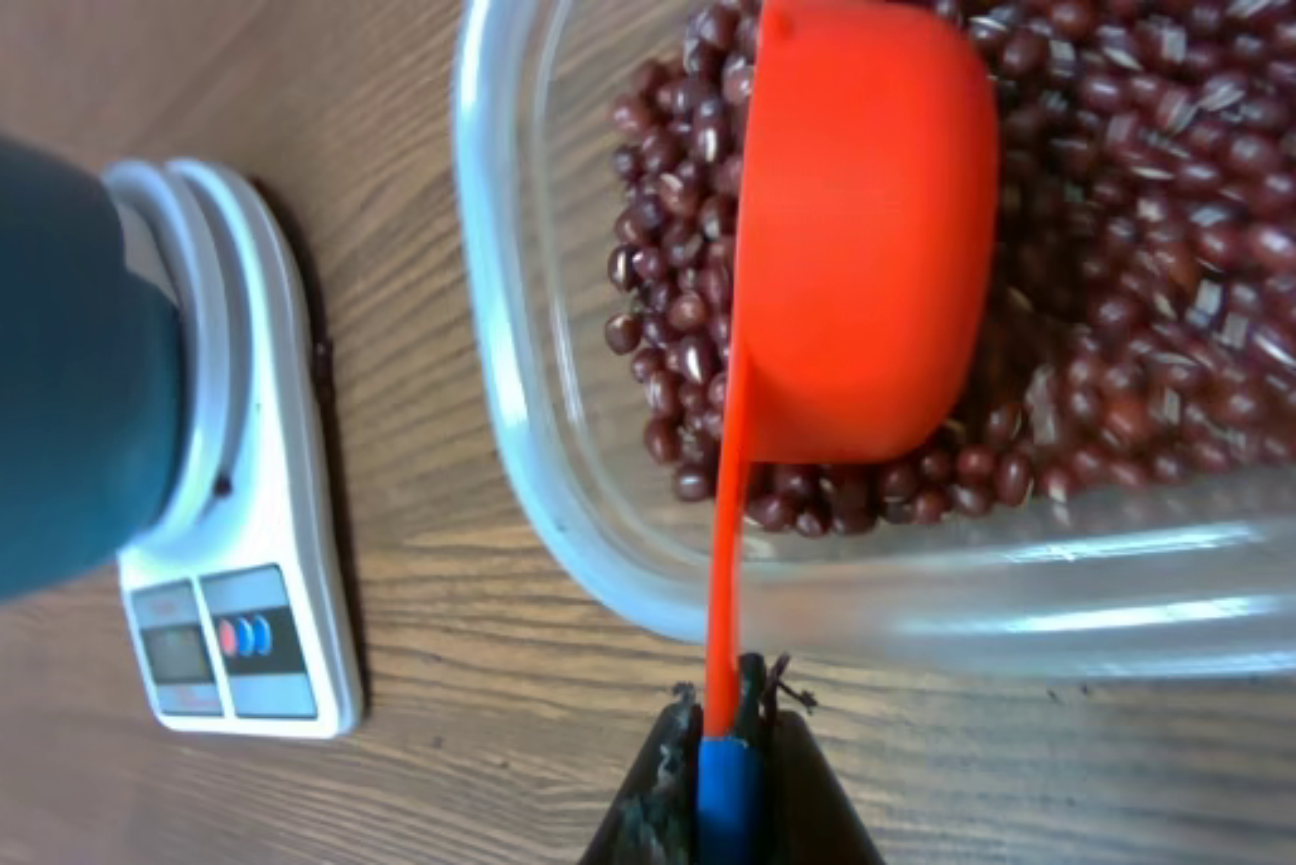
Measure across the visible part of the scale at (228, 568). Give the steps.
Actual size ≈ 21.1 cm
Edges: (172, 163), (255, 734)
Size in pixels = sqrt((255 - 172)^2 + (734 - 163)^2) = 577 px
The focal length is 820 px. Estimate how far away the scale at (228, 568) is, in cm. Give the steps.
Distance = focal length * actual size / size in pixels = 820 * 21.1 / 577 = 30.0 cm
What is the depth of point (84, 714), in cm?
46.0
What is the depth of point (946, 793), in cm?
16.3
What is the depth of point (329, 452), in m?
0.294
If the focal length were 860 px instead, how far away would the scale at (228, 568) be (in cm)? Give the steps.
Distance = focal length * actual size / size in pixels = 860 * 21.1 / 577 = 31.4 cm
